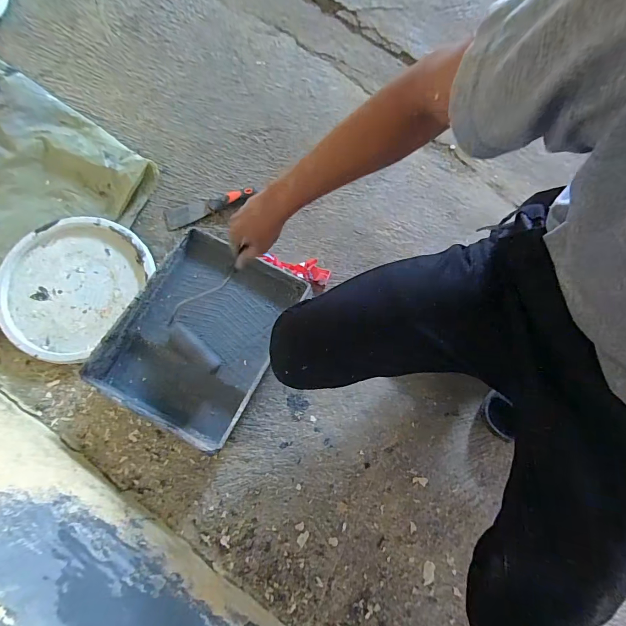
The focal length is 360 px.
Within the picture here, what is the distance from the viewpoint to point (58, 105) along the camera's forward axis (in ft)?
2.786

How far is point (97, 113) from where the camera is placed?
2.828 feet

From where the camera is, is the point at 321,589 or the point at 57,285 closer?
the point at 321,589

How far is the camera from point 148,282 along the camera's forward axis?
2.261ft

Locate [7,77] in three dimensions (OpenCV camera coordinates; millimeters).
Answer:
(-742, -571, 869)

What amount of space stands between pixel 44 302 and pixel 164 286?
254mm

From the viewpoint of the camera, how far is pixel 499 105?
0.686 ft

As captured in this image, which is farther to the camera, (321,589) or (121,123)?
(121,123)

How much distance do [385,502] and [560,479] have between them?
283 mm

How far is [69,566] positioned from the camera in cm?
43.4

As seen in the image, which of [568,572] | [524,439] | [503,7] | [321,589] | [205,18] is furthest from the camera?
[205,18]

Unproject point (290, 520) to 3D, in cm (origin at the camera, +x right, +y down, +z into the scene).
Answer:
(-4.0, 37.1, 63.9)

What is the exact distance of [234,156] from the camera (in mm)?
832

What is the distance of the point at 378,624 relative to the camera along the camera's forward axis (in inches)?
23.84

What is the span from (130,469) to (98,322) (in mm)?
293

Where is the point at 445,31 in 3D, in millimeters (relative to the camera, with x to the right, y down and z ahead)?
(326, -695, 884)

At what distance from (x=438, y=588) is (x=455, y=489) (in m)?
0.163

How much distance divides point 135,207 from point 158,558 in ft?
2.191

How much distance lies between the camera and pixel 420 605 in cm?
61.1

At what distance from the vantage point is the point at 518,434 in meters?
0.552

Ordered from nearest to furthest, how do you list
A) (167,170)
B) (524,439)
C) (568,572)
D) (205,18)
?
(568,572) < (524,439) < (167,170) < (205,18)

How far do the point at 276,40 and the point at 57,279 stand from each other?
2.564ft

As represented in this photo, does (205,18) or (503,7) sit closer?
(503,7)
